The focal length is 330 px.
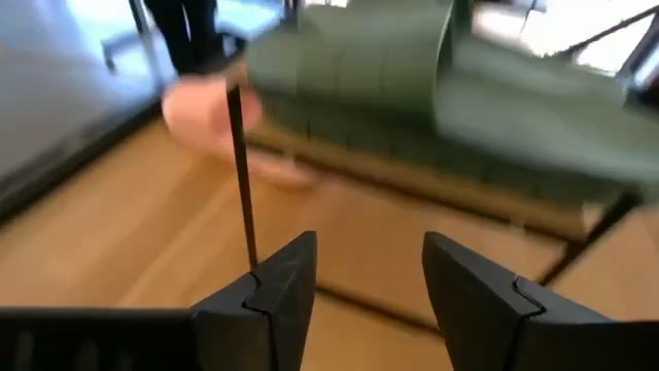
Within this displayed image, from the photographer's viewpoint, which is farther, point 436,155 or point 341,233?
point 341,233

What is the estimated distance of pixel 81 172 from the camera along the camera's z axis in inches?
14.55

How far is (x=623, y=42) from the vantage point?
1.986ft

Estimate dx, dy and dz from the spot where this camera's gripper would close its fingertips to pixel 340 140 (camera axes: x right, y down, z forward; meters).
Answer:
(-0.006, -0.046, 0.077)

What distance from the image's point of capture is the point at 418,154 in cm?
17.9

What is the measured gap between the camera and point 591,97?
0.724 feet

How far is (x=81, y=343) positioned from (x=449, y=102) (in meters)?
0.190

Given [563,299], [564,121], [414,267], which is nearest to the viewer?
[563,299]

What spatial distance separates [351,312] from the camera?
0.936 ft

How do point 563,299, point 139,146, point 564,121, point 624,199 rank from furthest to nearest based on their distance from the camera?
point 139,146 → point 564,121 → point 624,199 → point 563,299

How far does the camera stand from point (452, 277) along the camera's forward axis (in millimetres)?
78

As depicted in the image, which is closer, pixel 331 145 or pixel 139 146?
pixel 331 145

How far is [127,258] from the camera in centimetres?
30.0

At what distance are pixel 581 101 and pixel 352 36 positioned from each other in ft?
0.511

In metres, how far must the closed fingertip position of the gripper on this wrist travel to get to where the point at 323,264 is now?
0.216

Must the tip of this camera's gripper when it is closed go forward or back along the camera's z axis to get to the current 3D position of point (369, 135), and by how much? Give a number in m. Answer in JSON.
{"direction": "forward", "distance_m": 0.070}

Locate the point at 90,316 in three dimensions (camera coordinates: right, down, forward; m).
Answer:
(-0.026, 0.014, 0.035)

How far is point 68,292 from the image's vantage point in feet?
0.894

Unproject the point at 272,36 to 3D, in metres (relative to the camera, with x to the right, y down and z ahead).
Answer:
(-0.040, -0.100, 0.218)

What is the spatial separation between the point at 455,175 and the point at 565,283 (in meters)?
0.239

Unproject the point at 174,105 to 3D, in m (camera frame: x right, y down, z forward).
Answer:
(-0.198, -0.104, 0.415)

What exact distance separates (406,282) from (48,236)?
0.337 meters

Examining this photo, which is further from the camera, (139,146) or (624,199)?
(139,146)

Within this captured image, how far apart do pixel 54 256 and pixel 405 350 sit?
0.316 metres

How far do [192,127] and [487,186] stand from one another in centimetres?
34.4

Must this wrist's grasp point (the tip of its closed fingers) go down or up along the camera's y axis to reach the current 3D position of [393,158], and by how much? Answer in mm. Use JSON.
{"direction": "up", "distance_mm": 36}

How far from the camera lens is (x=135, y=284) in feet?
0.930
